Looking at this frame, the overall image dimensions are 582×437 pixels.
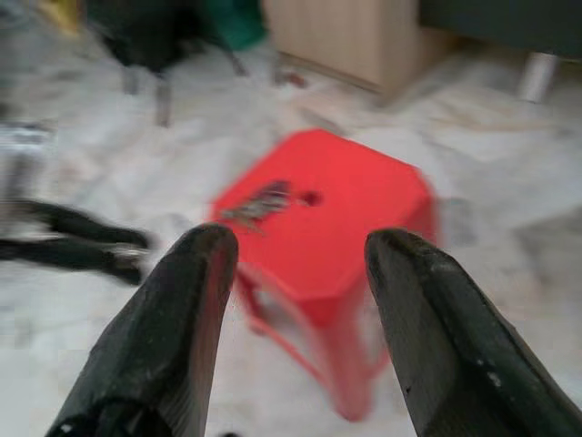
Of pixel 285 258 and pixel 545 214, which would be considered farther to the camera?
pixel 545 214

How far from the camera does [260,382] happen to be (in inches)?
33.25

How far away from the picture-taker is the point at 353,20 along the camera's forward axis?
1.145 meters

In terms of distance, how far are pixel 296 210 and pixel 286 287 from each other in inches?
4.83

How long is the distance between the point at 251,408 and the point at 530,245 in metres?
0.769

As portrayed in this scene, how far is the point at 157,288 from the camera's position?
65 mm

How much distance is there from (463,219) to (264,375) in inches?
25.36

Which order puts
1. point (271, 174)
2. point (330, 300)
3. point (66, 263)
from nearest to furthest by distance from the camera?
point (66, 263)
point (330, 300)
point (271, 174)

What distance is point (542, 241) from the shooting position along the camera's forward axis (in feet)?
2.889

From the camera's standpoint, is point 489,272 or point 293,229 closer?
point 293,229

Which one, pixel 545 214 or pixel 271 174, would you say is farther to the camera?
pixel 545 214

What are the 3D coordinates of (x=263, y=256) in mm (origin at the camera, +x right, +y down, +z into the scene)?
(-35, 57, 496)

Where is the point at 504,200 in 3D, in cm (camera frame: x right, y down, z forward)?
(57.6, -3.5, 96.7)

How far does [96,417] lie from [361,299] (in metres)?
0.482

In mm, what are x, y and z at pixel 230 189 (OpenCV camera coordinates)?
(-95, -39, 597)

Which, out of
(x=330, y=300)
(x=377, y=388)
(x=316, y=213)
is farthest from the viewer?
(x=377, y=388)

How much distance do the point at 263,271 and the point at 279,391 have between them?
1.560ft

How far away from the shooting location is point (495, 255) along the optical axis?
2.913 feet

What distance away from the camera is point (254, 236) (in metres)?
0.521

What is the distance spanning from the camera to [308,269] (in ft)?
1.534

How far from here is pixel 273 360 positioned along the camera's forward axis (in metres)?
0.867

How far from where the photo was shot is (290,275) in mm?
469

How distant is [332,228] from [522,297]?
0.600 metres
